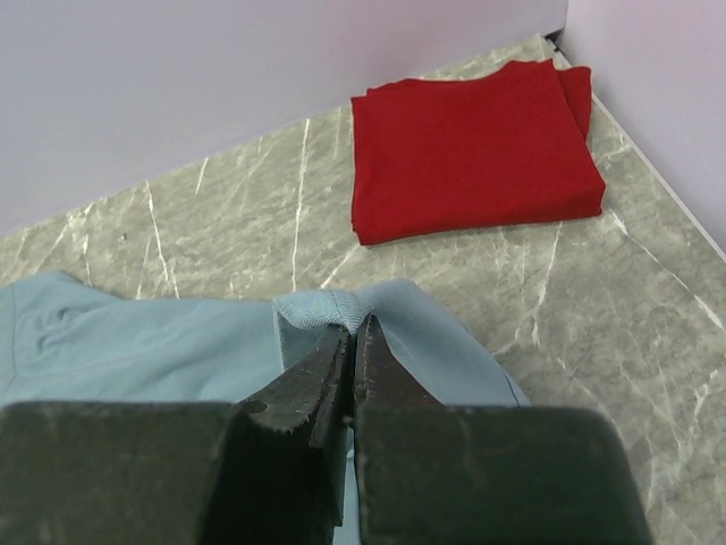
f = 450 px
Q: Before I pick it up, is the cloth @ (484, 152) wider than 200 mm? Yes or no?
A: Yes
